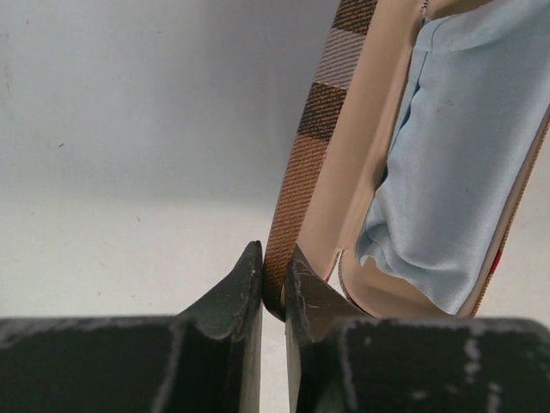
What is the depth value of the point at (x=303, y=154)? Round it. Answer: ~12 cm
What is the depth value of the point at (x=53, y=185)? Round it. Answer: ~20 cm
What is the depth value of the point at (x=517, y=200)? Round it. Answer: ~15 cm
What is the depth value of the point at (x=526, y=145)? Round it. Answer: ~14 cm
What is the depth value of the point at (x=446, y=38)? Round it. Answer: ~15 cm
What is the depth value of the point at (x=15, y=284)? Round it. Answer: ~21 cm
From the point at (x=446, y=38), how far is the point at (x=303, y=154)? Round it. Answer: ~9 cm
